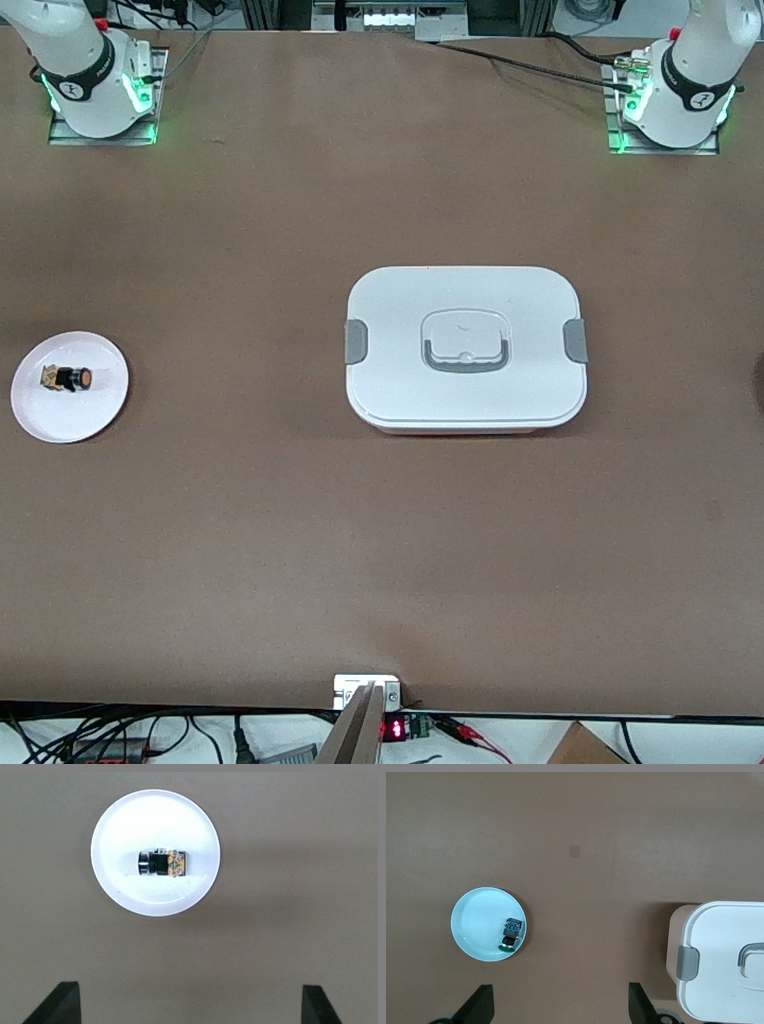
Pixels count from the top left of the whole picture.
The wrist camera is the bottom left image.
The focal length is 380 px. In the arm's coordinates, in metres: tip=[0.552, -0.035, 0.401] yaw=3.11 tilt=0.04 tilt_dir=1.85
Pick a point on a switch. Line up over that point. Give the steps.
Switch: pixel (160, 862)
Going straight down, the gripper lands at: (205, 855)
Gap right in the picture: about -0.064 m
Gap up in the picture: about -0.005 m
Picture right, in the arm's axes = (cos(yaw), sin(yaw)) = (cos(3.11), sin(3.11)) = (-1.000, 0.032)
Picture up, in the arm's axes = (-sin(yaw), cos(yaw)) = (-0.032, -1.000)
Move = gap right * picture right + gap up * picture up = -0.064 * (-1.000, 0.032) + (-0.005) * (-0.032, -1.000) = (0.064, 0.003) m
Target = tip + move = (0.552, -0.035) + (0.064, 0.003) = (0.616, -0.032) m
Distance to move = sqrt(0.064^2 + 0.003^2) = 0.064 m
Lined up before moving (within 0.02 m)? 0.064 >= 0.02, so no
